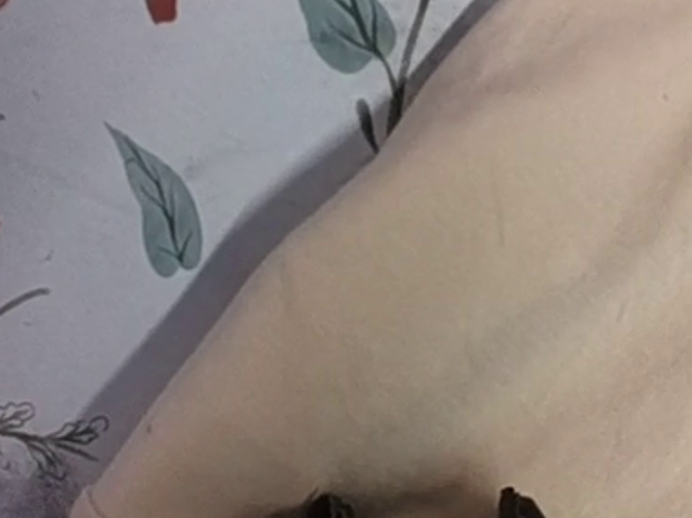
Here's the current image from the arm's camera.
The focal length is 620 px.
distance from camera to the spot at (x=192, y=37) (cm): 10
the spot at (x=344, y=205) depth (from camera) (cm): 10
depth of the spot at (x=550, y=493) (cm): 10
point-to-point distance the spot at (x=344, y=205)–the spot at (x=192, y=37) (cm): 4
sensor-to-spot at (x=247, y=4) distance (cm): 10
range to the spot at (x=475, y=358) (cm): 10
depth of the spot at (x=157, y=351) (cm): 10
depth of the spot at (x=17, y=26) (cm): 9
